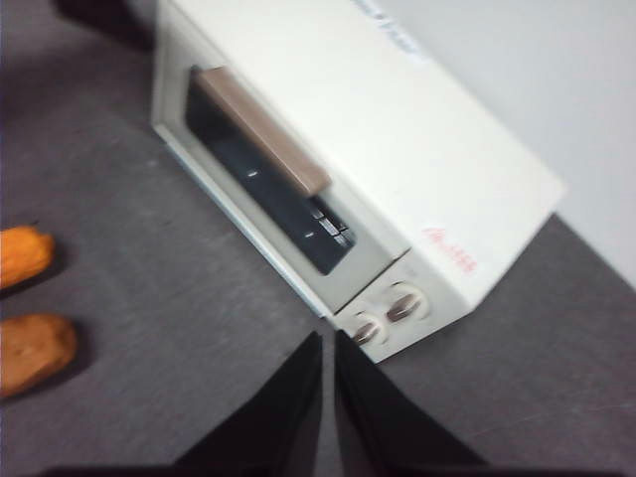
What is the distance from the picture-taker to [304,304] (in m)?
0.504

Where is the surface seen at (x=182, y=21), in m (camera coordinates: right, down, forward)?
(-0.120, -0.180, 0.375)

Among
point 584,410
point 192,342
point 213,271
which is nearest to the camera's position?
point 192,342

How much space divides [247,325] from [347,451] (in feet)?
1.266

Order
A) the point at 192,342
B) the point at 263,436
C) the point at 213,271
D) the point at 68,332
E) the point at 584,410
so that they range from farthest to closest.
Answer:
the point at 584,410, the point at 213,271, the point at 192,342, the point at 68,332, the point at 263,436

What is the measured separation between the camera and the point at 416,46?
46.5 cm

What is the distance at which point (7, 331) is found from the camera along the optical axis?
1.135ft

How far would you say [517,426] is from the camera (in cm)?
53.0

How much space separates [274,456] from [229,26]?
14.83 inches

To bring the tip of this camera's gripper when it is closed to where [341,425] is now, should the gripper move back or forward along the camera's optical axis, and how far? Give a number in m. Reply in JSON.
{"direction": "back", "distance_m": 0.019}

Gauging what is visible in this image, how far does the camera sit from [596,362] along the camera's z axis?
0.625 m

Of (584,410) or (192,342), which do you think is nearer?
(192,342)

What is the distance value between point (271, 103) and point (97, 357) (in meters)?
0.273

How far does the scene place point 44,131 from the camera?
48.9cm

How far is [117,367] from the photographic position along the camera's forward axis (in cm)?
40.7

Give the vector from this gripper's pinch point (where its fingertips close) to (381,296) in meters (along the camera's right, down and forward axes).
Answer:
(0.047, 0.022, 0.268)

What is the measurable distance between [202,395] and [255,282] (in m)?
0.128

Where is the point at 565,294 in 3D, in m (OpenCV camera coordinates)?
(0.355, 0.085, 0.666)

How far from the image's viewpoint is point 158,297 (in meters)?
0.449

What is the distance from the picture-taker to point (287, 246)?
0.467 m

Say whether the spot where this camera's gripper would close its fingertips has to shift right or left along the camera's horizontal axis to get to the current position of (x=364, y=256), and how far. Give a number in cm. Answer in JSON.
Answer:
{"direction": "right", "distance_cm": 3.2}

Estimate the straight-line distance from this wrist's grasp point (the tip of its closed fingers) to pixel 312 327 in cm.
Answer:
37.8

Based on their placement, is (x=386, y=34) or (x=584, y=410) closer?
(x=386, y=34)

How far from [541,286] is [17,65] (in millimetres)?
735

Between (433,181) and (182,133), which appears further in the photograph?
(182,133)

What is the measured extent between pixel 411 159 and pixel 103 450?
13.92 inches

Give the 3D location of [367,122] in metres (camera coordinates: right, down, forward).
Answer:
(0.035, -0.097, 0.378)
